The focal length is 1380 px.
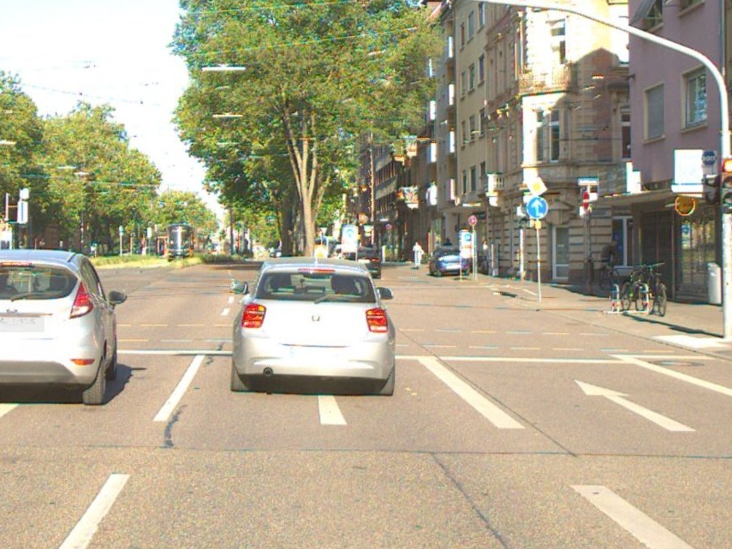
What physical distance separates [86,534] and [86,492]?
133cm

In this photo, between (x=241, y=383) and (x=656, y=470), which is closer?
(x=656, y=470)

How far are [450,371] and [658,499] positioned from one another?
922 cm

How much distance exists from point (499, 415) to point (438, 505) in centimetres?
488

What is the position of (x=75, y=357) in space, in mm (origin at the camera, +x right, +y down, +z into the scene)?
(-2707, 735, 12839)

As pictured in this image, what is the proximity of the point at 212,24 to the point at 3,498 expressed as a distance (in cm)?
6676

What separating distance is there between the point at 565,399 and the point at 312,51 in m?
59.0

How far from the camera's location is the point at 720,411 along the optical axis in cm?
1422

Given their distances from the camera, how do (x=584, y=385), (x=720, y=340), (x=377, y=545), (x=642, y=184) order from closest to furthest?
(x=377, y=545)
(x=584, y=385)
(x=720, y=340)
(x=642, y=184)

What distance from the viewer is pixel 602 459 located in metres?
10.7

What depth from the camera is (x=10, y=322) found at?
12941 millimetres

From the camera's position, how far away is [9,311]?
12.8 meters

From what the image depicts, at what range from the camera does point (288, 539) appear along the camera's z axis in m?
7.44

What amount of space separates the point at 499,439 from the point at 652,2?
32181 millimetres

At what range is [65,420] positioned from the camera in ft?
40.4

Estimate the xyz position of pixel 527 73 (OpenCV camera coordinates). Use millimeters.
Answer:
(7027, -8351, 60335)

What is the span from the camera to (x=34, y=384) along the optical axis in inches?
534

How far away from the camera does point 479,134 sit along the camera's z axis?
76.2 m

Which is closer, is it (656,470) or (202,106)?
(656,470)

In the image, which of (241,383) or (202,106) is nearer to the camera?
(241,383)

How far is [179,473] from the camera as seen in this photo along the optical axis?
9.54m

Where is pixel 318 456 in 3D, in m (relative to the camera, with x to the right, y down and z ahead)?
(-0.37, 1.31, 10.45)

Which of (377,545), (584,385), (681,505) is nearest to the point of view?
(377,545)
